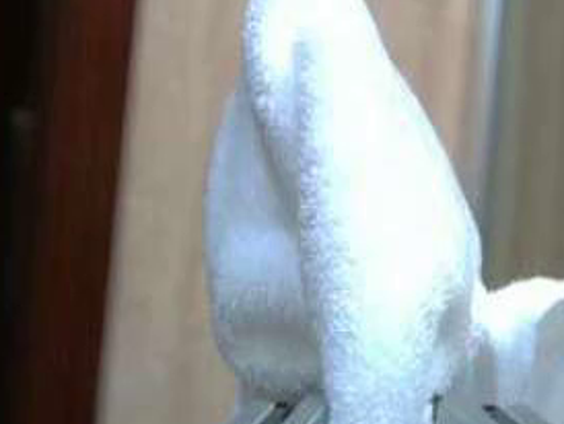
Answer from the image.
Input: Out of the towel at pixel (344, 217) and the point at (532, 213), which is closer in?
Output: towel at pixel (344, 217)
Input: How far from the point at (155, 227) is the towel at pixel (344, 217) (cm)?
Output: 44.5
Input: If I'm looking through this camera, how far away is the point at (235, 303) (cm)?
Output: 18.2
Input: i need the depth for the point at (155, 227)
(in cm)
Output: 58.9
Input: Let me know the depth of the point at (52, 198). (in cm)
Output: 56.8
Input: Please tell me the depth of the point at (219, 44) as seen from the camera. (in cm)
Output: 61.6
